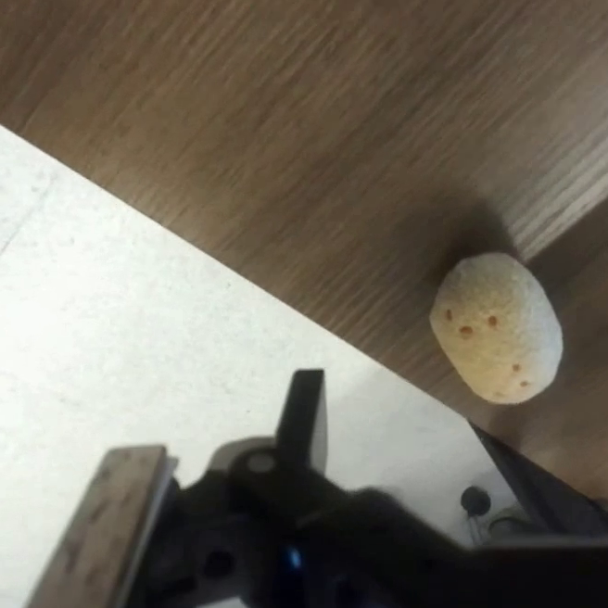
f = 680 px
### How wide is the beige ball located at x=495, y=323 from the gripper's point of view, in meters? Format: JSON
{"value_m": 0.038}

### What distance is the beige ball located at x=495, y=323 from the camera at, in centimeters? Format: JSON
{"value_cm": 21.2}

